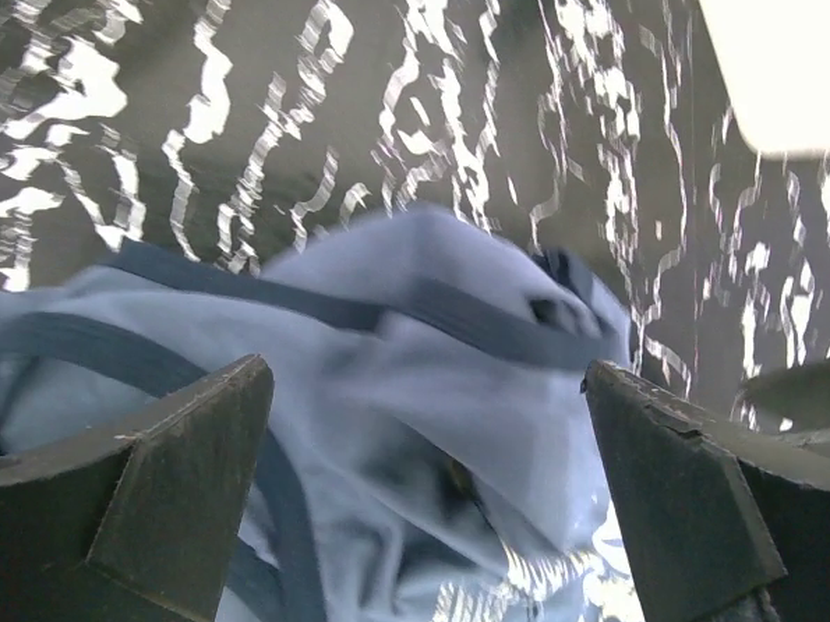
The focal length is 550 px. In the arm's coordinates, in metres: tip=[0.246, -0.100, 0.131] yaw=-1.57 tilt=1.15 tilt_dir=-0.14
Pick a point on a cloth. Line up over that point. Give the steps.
Cloth: at (408, 382)
Spot straight below the gripper: (391, 390)
Offset right in the picture ~ 0.005 m
Offset up in the picture ~ 0.003 m
Picture right, in the arm's axes = (cos(yaw), sin(yaw)) = (cos(-1.57), sin(-1.57)) = (0.001, -1.000)
Picture up, in the arm's axes = (-sin(yaw), cos(yaw)) = (1.000, 0.001)
Move = offset right * picture right + offset up * picture up = 0.005 * (0.001, -1.000) + 0.003 * (1.000, 0.001) = (0.003, -0.005) m
New position = tip + move = (0.246, -0.100) + (0.003, -0.005) = (0.249, -0.105) m
Distance to move = sqrt(0.003**2 + (-0.005)**2) = 0.006 m
Lined up to begin with (within 0.02 m)? 0.006 < 0.02, so yes
